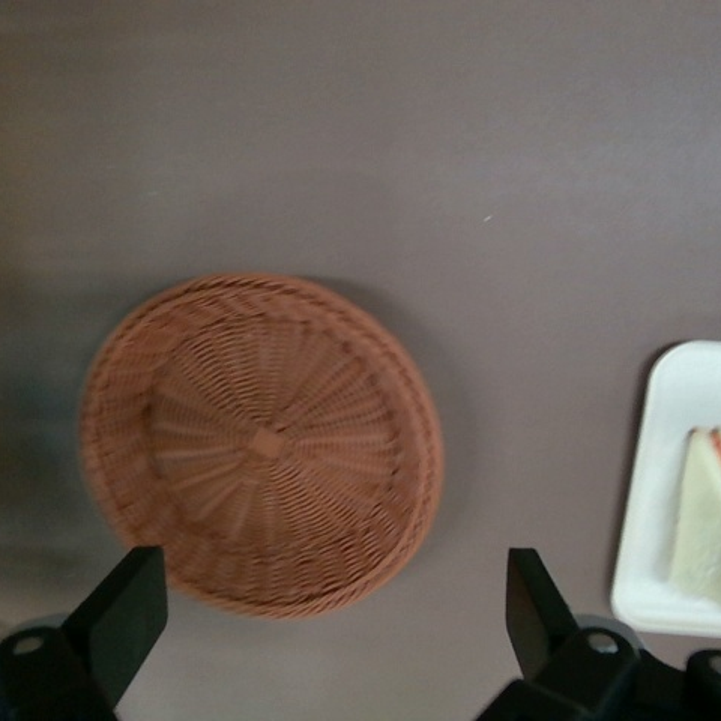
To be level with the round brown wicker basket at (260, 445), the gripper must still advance 33.3cm.
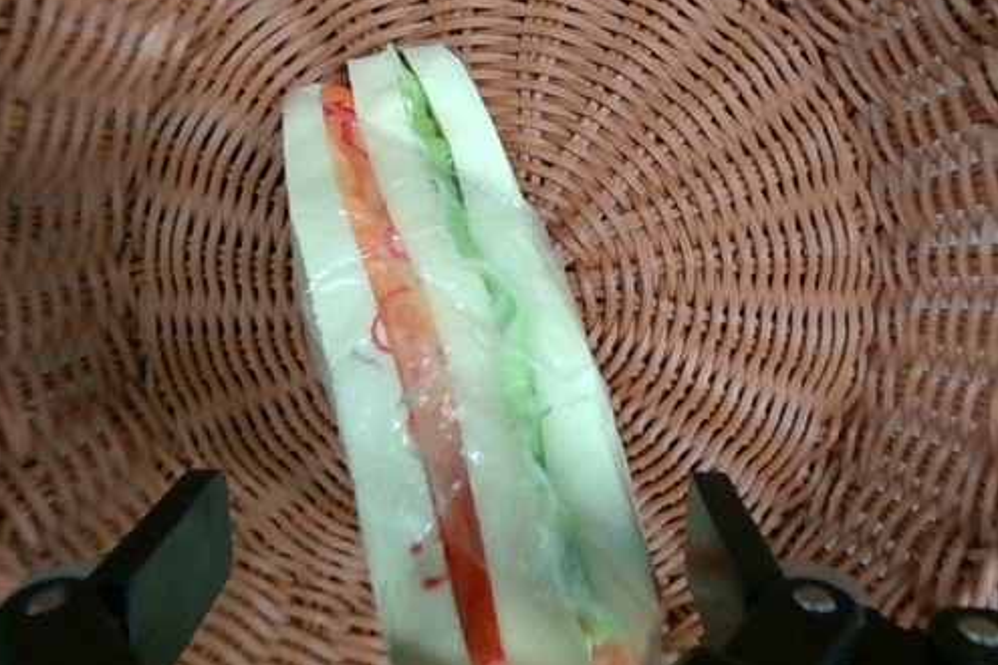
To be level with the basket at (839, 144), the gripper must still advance 6.8cm.
